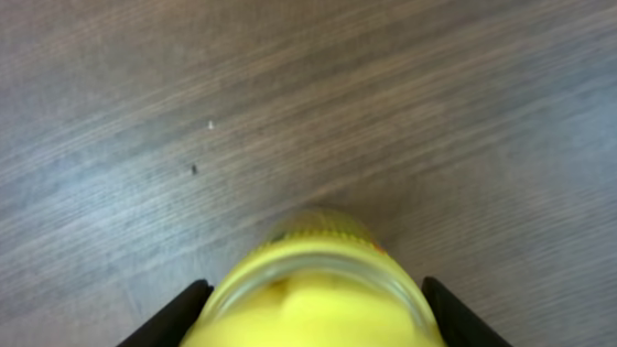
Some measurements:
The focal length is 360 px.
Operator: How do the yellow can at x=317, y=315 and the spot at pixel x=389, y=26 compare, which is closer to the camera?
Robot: yellow can at x=317, y=315
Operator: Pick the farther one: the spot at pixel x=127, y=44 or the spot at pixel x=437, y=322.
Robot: spot at pixel x=127, y=44
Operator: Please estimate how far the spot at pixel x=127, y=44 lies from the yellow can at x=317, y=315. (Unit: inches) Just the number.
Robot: 6.4
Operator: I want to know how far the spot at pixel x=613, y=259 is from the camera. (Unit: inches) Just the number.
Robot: 6.2
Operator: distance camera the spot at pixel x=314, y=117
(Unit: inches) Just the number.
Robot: 6.4
